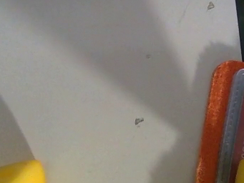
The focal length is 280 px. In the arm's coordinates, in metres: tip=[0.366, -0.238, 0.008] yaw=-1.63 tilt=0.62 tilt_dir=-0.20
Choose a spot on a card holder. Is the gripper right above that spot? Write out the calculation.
Card holder: at (207, 154)
Going straight down, the gripper lands at: (138, 171)
Gap right in the picture ≈ 0.024 m
Gap up in the picture ≈ 0.005 m
Picture right, in the arm's axes = (cos(yaw), sin(yaw)) = (cos(-1.63), sin(-1.63)) = (-0.059, -0.998)
Picture up, in the arm's axes = (-sin(yaw), cos(yaw)) = (0.998, -0.059)
Move = gap right × picture right + gap up × picture up = 0.024 × (-0.059, -0.998) + 0.005 × (0.998, -0.059) = (0.004, -0.024) m
Goal = tip + move = (0.366, -0.238) + (0.004, -0.024) = (0.370, -0.262) m
Length of the move = √(0.004² + (-0.024)²) = 0.024 m
Lined up (within 0.02 m)? 0.024 ≥ 0.02, so no
